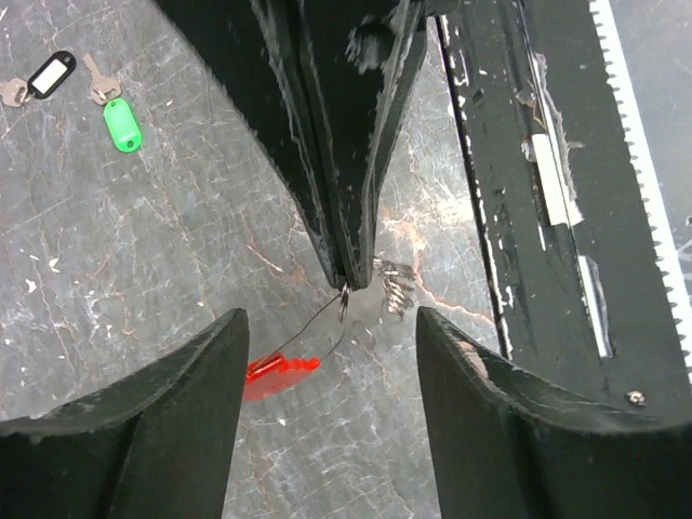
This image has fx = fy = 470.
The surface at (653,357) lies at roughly 12.5 inches from the camera.
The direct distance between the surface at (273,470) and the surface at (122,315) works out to 6.4 inches.
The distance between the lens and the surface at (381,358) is 13.1 inches.
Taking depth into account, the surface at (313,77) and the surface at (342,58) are 0.3 inches apart.
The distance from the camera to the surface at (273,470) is 12.8 inches.
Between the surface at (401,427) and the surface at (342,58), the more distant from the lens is the surface at (401,427).
